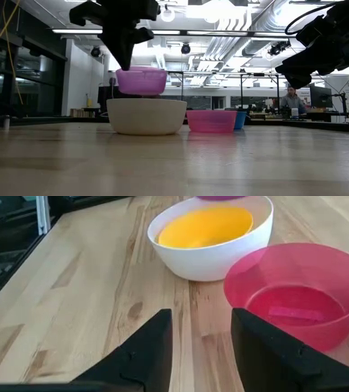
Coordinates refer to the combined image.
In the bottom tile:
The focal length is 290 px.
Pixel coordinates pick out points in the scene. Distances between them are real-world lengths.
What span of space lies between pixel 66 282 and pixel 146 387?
41.4 centimetres

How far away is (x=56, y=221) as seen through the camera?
2.269 ft

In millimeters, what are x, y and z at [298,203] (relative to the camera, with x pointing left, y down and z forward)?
(-198, -145, 454)

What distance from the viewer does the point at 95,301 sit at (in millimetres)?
382

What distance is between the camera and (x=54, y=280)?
0.456 metres

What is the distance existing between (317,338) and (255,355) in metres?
0.162

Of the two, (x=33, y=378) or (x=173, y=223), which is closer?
(x=33, y=378)

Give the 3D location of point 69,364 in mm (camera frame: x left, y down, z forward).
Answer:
(106, 71, 303)

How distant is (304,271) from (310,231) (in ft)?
0.390

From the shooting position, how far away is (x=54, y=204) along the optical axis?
702mm

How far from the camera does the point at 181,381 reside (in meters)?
0.253

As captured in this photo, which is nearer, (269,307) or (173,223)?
(269,307)

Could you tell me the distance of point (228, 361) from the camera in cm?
25.6

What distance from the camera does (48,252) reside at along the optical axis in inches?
21.90

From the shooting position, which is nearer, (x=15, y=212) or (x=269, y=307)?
(x=269, y=307)

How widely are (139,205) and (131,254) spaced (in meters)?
0.227

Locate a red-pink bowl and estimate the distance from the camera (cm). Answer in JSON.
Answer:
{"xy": [298, 295], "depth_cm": 29.2}

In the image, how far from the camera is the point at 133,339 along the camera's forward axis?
79 millimetres
